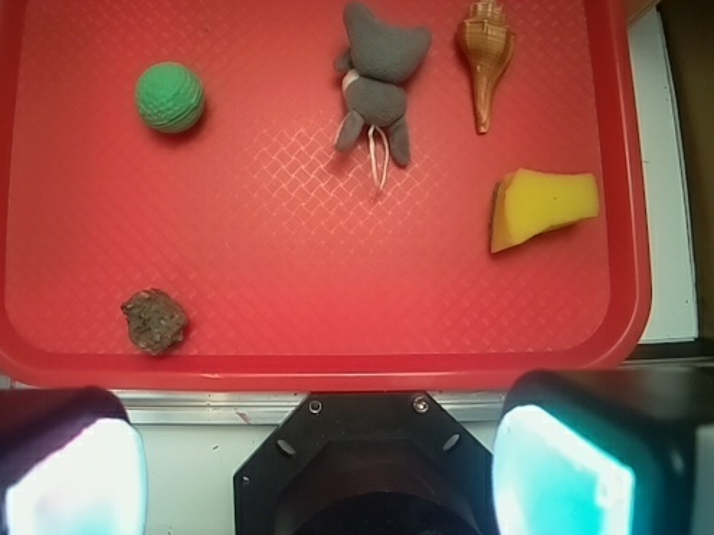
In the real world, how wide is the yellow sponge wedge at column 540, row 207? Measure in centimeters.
~3.9 cm
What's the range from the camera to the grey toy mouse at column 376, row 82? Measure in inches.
~11.2 in
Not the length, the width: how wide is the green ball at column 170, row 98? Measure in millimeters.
~42 mm
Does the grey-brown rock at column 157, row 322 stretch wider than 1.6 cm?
Yes
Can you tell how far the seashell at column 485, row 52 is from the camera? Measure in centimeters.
~29.2 cm
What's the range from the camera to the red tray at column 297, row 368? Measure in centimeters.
~28.2 cm
